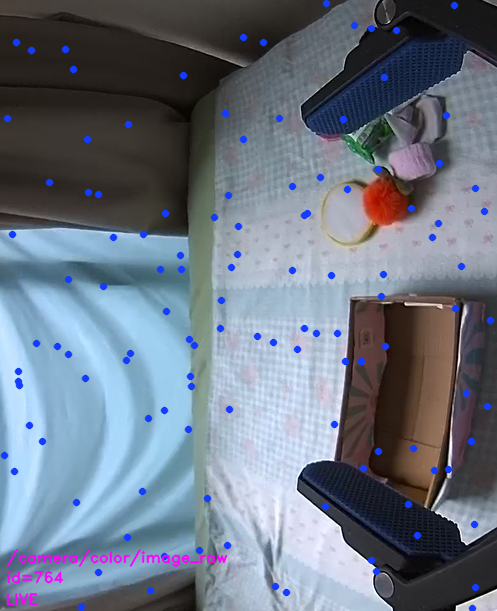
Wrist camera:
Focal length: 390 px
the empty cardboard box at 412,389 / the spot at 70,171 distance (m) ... 0.87
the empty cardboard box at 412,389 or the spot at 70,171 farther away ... spot at 70,171
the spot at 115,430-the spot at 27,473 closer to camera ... spot at 27,473
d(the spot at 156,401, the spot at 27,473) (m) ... 0.49
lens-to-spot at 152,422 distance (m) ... 1.22
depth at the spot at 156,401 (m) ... 1.23
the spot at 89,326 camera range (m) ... 1.09
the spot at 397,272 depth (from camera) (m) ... 0.60
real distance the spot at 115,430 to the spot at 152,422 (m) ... 0.13
